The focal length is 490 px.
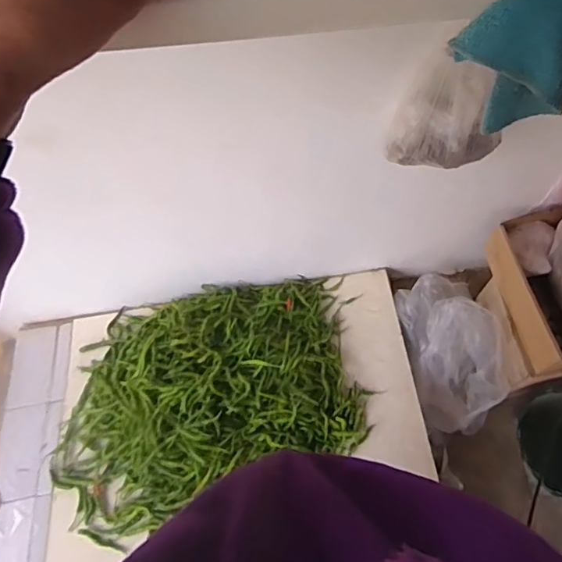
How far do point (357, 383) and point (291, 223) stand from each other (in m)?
0.441

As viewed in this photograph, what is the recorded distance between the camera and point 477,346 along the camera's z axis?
130.0 centimetres

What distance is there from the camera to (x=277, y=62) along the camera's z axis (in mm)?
1043

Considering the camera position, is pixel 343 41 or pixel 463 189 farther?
pixel 463 189

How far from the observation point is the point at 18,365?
1.400 metres

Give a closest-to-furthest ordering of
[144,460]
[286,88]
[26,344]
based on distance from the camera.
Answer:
[286,88] < [144,460] < [26,344]

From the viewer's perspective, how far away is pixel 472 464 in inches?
54.77

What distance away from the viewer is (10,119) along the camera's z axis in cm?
27.4

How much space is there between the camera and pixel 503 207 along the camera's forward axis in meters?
1.208

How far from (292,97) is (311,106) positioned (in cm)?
5.0

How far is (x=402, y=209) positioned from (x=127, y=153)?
2.215ft

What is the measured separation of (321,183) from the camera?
1.235 m

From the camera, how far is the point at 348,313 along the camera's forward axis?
1365mm

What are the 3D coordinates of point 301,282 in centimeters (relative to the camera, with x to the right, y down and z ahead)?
(6.6, -0.4, 141.1)

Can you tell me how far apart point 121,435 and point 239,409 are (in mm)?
266

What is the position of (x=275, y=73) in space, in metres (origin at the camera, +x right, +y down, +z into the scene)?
(-0.013, -0.469, 1.065)

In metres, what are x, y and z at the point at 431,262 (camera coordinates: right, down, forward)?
(0.437, -0.057, 1.389)

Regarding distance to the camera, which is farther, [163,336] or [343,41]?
[163,336]

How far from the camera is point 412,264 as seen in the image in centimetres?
139.4

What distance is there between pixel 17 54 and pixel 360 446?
3.803 ft

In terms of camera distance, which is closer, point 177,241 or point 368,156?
point 368,156

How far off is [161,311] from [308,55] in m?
0.769

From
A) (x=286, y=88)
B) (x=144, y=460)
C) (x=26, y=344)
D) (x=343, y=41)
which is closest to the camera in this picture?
(x=343, y=41)
